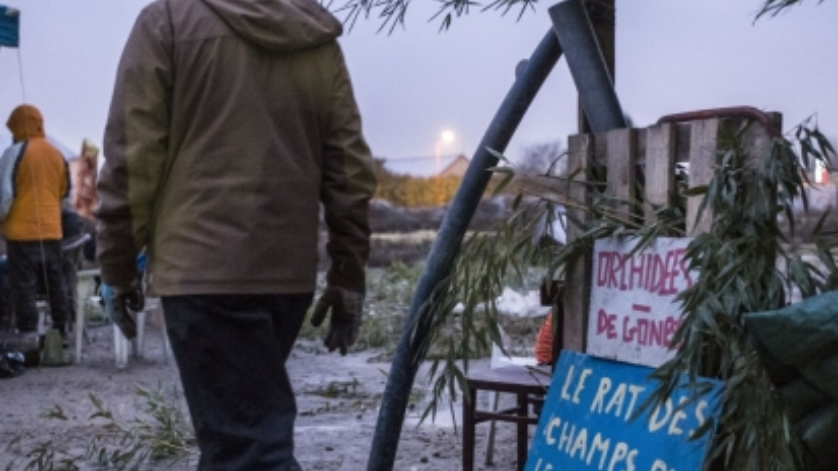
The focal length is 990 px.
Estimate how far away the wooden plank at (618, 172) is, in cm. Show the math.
Edges: (619, 129), (621, 216)
True span ≈ 33.4 cm
Span in pixels = √((621 - 619)² + (216 - 129)²) = 87 px
Depth = focal length × true span / span in pixels = 990 × 33.4 / 87 = 380.1 cm
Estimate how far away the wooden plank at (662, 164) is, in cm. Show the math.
Edges: (661, 123), (659, 207)
True span ≈ 30.3 cm
Span in pixels = √((661 - 659)² + (207 - 123)²) = 84 px
Depth = focal length × true span / span in pixels = 990 × 30.3 / 84 = 357.1 cm
